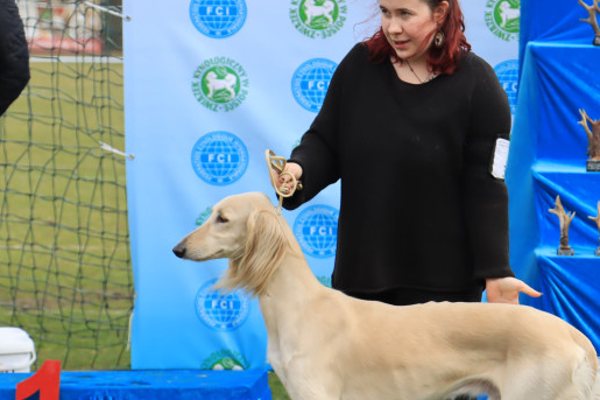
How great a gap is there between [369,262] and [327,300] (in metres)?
0.41

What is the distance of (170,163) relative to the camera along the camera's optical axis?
50.7 ft

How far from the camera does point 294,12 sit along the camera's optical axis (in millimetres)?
15488

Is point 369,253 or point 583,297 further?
point 583,297

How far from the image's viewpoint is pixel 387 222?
7.90 metres

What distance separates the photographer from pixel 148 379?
33.9 feet

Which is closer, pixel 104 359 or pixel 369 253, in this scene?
pixel 369 253

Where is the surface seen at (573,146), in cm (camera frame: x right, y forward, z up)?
(137, 1335, 27)

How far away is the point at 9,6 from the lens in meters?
11.4

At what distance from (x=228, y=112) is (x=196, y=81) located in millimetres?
262

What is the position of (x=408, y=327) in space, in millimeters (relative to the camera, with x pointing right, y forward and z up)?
(304, 7522, -357)

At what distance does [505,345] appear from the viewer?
7482 mm

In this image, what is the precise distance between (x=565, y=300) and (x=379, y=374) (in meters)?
5.02

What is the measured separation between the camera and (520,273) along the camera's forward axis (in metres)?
13.6

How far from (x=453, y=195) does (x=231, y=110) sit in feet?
24.9

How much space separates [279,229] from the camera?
750cm

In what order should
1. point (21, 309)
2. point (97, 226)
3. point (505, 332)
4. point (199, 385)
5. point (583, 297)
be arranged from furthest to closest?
point (97, 226)
point (21, 309)
point (583, 297)
point (199, 385)
point (505, 332)

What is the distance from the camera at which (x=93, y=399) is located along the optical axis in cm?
1007

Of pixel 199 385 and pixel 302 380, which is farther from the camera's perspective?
pixel 199 385

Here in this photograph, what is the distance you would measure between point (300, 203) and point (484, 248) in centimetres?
56

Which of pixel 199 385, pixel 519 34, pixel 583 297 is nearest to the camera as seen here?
pixel 199 385

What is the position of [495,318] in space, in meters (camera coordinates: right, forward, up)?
(0.55, 7.47, -0.33)

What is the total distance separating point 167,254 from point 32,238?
9.08 meters
